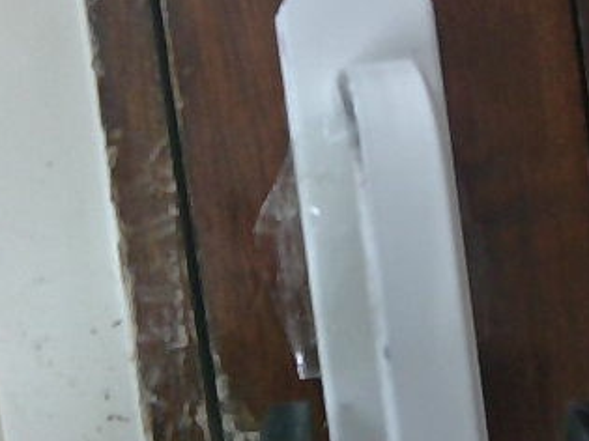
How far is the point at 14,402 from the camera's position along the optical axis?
17.4 cm

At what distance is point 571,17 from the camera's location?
6.55 inches

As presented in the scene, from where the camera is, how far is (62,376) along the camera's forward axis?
0.174m

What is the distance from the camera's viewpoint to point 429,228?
0.133m

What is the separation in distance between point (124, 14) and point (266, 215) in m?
0.046

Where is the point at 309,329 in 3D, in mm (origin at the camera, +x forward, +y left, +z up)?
(165, -3, -21)

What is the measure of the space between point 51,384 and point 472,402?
0.271 ft

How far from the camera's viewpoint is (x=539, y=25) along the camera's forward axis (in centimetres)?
16.6

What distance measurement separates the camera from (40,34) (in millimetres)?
172

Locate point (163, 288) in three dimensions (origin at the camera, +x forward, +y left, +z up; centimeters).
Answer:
(16.6, 2.4, -1.3)

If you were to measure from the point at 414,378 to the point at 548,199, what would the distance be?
5.1 cm

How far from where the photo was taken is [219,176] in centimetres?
16.6

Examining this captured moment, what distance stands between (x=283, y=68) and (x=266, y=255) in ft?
0.115

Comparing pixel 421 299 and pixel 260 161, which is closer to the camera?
pixel 421 299

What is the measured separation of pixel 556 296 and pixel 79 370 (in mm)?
94

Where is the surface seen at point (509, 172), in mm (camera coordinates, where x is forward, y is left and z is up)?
(167, -42, 9)

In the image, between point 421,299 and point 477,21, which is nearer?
point 421,299

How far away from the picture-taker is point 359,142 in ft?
0.433

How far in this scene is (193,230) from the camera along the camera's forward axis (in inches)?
6.56

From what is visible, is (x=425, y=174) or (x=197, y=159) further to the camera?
(x=197, y=159)
